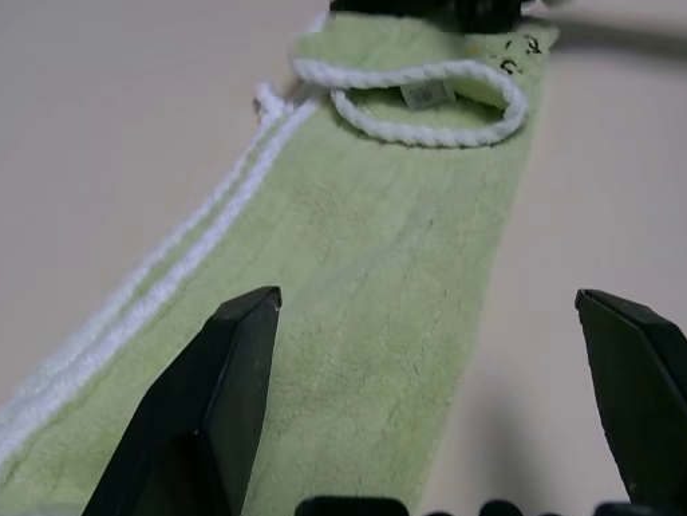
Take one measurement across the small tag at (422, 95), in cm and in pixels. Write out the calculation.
Real span ≈ 2.4 cm
Endpoints: (404, 98), (452, 91)
Span in pixels = √((452 − 404)² + (98 − 91)²) = 49 px
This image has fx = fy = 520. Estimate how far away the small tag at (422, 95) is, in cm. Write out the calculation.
Depth = focal length × real span ÷ span in pixels = 520 × 2.4 ÷ 49 = 25.5 cm
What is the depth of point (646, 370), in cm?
8.8
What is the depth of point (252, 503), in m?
0.137
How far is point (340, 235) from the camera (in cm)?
20.8
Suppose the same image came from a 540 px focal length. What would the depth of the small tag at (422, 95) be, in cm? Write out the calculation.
Depth = focal length × real span ÷ span in pixels = 540 × 2.4 ÷ 49 = 26.4 cm
